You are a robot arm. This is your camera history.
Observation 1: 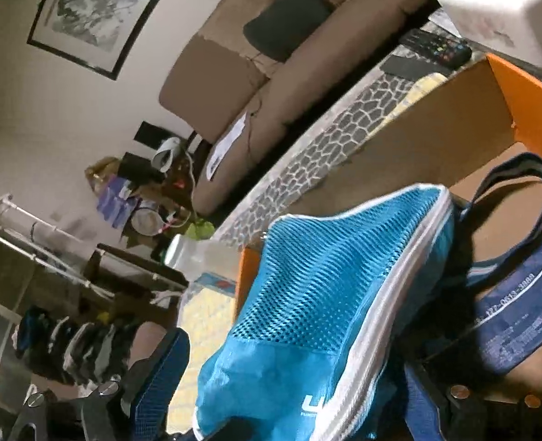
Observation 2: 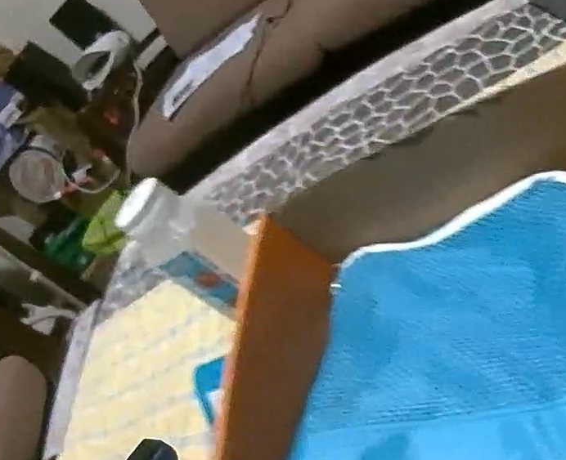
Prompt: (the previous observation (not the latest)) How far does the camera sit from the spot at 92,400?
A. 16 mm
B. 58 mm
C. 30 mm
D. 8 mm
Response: B. 58 mm

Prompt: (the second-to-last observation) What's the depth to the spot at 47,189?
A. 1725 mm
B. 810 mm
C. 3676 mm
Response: A. 1725 mm

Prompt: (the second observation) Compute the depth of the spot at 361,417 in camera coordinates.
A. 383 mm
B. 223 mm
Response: B. 223 mm

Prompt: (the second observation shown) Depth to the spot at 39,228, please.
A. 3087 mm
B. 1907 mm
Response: B. 1907 mm

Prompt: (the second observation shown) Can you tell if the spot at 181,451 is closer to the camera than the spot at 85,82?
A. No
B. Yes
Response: B. Yes

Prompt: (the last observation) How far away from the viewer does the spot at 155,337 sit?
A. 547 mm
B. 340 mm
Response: A. 547 mm

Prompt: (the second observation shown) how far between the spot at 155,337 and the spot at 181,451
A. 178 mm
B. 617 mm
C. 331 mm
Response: A. 178 mm

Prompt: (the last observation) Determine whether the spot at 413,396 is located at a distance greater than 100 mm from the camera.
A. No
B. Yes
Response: B. Yes

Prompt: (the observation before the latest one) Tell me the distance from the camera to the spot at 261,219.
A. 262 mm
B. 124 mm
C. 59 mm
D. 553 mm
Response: D. 553 mm

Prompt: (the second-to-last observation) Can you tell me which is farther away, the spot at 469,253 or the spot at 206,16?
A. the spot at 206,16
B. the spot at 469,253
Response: A. the spot at 206,16

